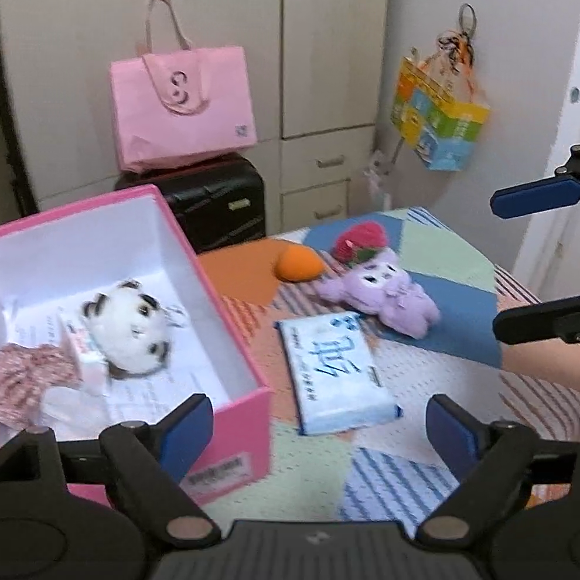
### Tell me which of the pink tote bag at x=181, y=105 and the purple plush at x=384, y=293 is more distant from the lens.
It would be the pink tote bag.

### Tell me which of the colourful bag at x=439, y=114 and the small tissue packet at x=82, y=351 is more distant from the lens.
It would be the colourful bag.

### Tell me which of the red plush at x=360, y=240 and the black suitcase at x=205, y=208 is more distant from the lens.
It would be the black suitcase.

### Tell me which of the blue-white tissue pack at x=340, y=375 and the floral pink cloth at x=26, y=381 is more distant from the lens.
It would be the blue-white tissue pack.

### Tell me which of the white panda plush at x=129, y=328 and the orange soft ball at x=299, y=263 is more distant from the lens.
It would be the orange soft ball.

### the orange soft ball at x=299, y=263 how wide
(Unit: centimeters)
Roughly 5 cm.

